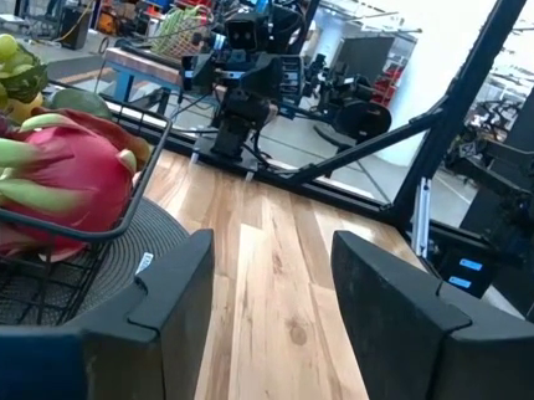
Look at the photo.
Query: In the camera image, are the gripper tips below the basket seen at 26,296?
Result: No.
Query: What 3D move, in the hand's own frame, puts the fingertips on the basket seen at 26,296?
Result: 7.0 in left / 5.3 in down / 6.4 in forward.
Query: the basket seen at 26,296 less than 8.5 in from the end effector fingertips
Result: No.
